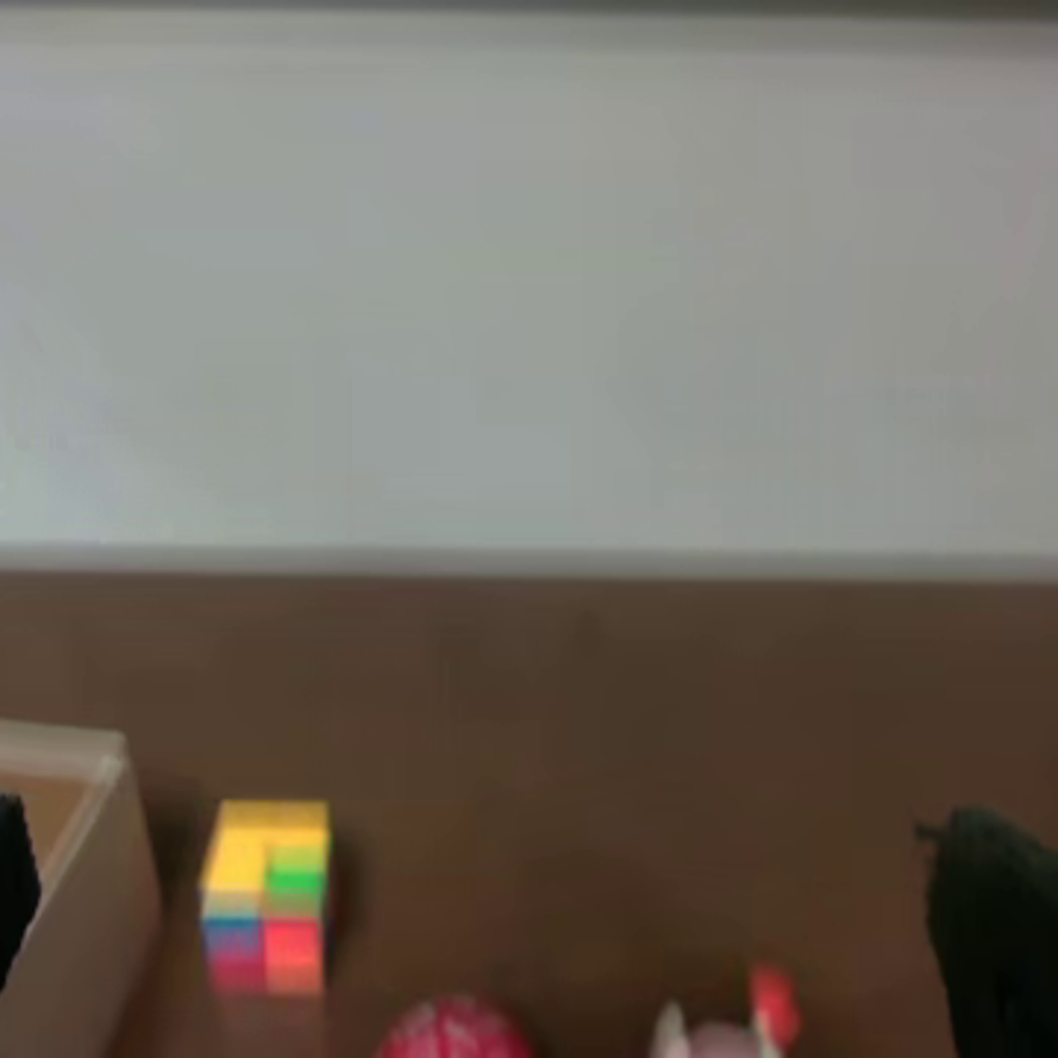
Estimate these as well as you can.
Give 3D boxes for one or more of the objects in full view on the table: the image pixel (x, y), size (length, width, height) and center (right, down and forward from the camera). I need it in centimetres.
colorful block cube: [265, 871], [5.3, 5.0, 5.1], [-11.2, 16.4, 41.6] cm

